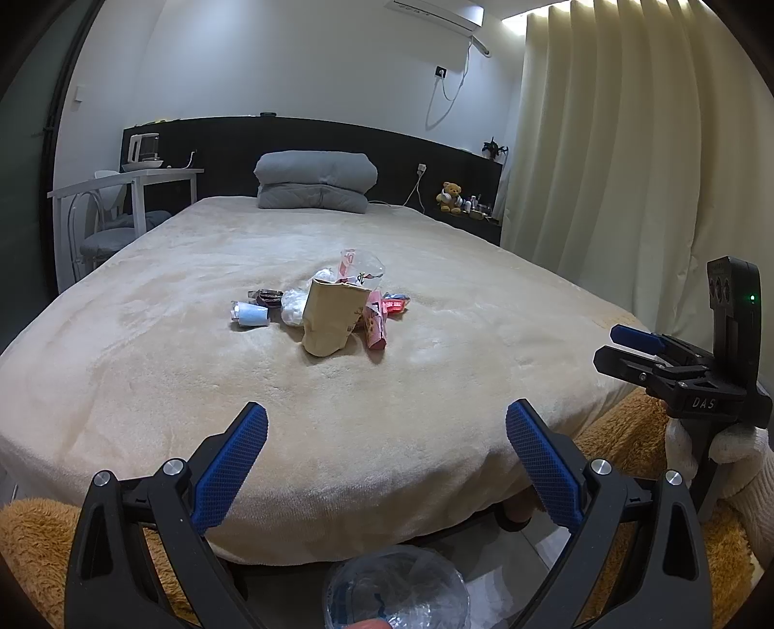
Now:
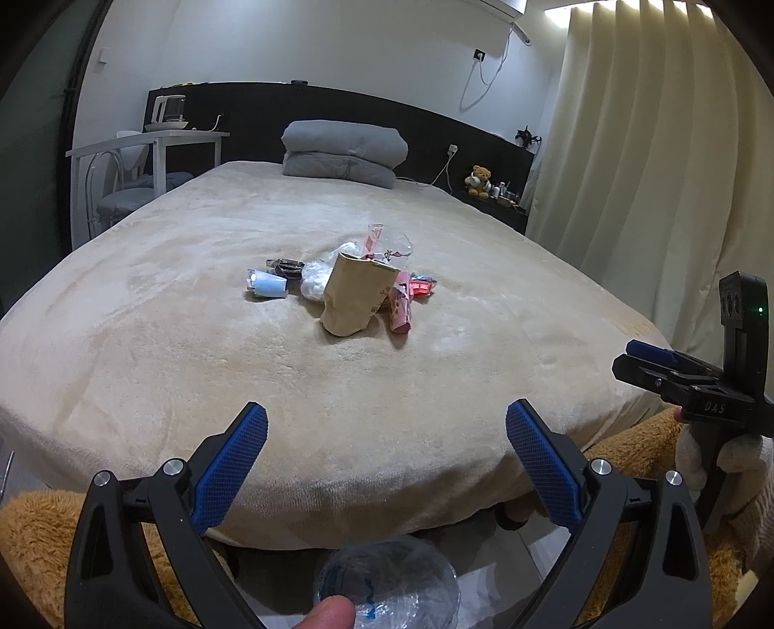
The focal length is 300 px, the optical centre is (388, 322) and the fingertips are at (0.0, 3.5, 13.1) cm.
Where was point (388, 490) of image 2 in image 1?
[379, 495]
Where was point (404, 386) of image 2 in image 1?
[385, 397]
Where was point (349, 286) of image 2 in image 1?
[326, 310]
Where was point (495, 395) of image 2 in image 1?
[473, 398]
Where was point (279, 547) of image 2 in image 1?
[283, 562]
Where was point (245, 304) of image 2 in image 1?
[232, 334]
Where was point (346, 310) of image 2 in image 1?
[324, 332]
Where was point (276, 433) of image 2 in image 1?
[269, 448]
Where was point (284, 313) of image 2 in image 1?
[268, 339]
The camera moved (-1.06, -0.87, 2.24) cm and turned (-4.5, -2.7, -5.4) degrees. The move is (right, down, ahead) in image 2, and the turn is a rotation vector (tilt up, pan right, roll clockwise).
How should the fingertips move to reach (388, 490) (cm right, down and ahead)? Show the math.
Same point in image 1: (379, 495)
Lens distortion: noticeable, but triangulation still works here
With the camera's turn undone = (379, 495) rotated by (4.5, 2.7, 5.4) degrees = (379, 464)
Disparity in y = 464 - 490 = -26 px
Pixels from centre = 464 - 322 = 142 px
Depth = (focal length * move down - pixels from centre * move ahead) / disparity = (300 * (-0.87) - 142 * 2.24) / (-26) = (-261 - 318.08) / (-26) = -579.08 / (-26) = 22.3 cm
Right of the camera ~ 0.0 cm
Down from the camera ~ 14.1 cm
Offset = (right, down, depth) - fingertips = (0.0, 14.1, 22.3) - (0.0, 3.5, 13.1) = (0.0, 10.6, 9.2) cm
Would the fingertips close on that exact spot? no
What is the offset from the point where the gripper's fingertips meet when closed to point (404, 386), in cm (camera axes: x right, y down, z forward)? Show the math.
Same point in image 1: (385, 397)
Lens distortion: too large to triangulate
Depth ~ 28.9 cm
Right of the camera = (x - centre x) * depth / focal length = (404 - 388) * 28.9 / 300 = 1.5 cm
Down from the camera = (y - centre y) * depth / focal length = (386 - 322) * 28.9 / 300 = 6.2 cm
Offset = (right, down, depth) - fingertips = (1.5, 6.2, 28.9) - (0.0, 3.5, 13.1) = (1.5, 2.7, 15.8) cm
Would the fingertips close on that exact spot? no
